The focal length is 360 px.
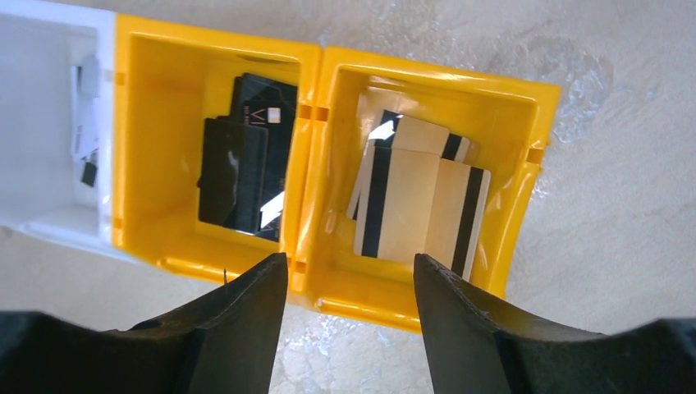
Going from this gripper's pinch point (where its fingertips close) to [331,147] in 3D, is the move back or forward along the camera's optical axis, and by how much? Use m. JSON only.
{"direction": "forward", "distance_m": 0.054}

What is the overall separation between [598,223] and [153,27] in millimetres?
311

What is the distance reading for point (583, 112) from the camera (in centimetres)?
23.8

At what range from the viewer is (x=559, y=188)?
9.94 inches

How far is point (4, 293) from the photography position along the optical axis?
35.9 cm

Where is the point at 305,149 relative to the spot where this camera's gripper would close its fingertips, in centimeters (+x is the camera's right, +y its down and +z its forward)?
(-2.5, -5.4, 4.6)

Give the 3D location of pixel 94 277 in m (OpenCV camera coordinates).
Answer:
(-0.248, 0.072, 0.336)

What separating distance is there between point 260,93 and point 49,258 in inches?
10.79

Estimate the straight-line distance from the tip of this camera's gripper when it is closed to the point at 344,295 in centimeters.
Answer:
11.1

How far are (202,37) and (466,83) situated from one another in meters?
0.14

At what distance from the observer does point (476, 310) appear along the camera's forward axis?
0.275ft

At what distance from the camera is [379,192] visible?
0.870 feet

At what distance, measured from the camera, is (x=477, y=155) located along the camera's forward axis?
0.823 ft

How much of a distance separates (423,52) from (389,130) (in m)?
0.06

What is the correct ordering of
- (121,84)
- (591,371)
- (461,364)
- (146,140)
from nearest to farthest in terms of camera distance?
(591,371) < (461,364) < (121,84) < (146,140)

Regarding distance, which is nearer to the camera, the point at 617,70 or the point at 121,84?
the point at 121,84

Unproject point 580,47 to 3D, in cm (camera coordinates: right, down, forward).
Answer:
(14.8, -10.1, 23.0)

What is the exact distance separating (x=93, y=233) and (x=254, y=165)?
0.14 metres

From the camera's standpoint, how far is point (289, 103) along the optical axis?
0.26m

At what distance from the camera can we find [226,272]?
0.26 m

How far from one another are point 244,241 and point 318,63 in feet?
0.56

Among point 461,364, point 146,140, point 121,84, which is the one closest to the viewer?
point 461,364

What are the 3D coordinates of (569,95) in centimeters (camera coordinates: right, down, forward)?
(14.4, -7.2, 23.8)

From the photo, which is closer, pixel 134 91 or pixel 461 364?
pixel 461 364

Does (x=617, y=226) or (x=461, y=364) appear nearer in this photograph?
(x=461, y=364)

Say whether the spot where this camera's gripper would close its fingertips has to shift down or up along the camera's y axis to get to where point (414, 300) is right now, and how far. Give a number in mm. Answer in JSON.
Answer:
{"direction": "down", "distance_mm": 46}

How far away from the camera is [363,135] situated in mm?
261
